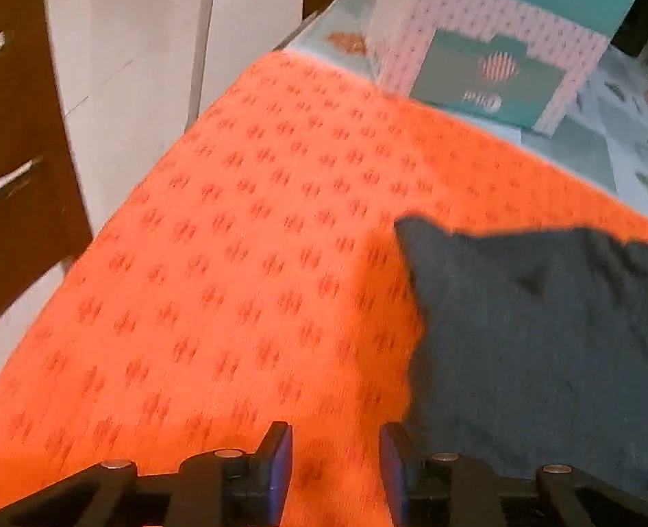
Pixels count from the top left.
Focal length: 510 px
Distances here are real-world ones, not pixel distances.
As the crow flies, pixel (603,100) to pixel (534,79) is 22.8 cm.
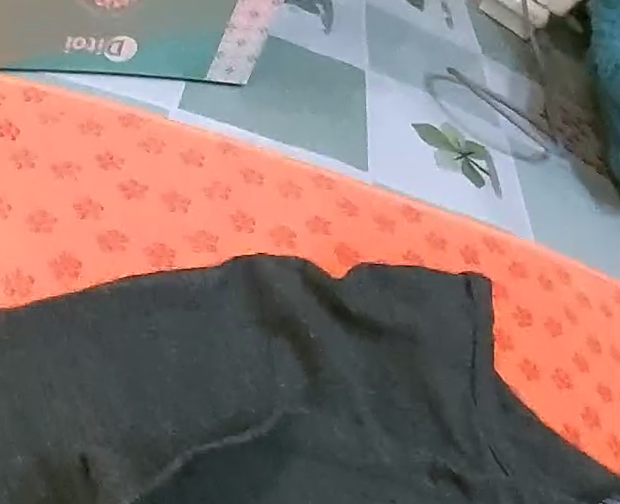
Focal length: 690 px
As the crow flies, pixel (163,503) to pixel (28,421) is 4.5 cm.
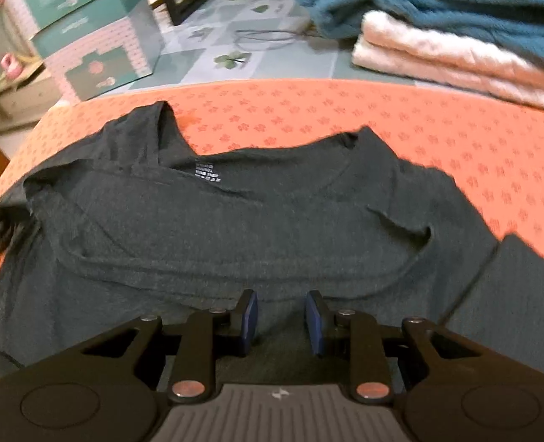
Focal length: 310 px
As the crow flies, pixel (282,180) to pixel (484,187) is 17.3 cm.
